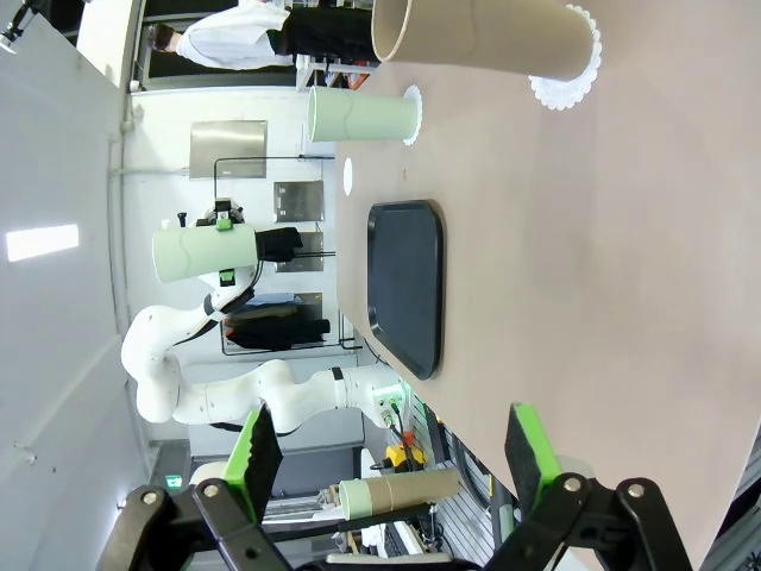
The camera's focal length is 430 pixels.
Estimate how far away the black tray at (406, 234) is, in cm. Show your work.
Real size: about 26.1 cm
Edges: (405, 202), (405, 364)
Size in the image = 364 - 202 = 162 px
Distance = focal length * real size / size in the image = 430 * 26.1 / 162 = 69.3 cm
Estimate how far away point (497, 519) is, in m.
0.641
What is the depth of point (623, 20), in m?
0.233
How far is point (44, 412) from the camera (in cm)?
210.4
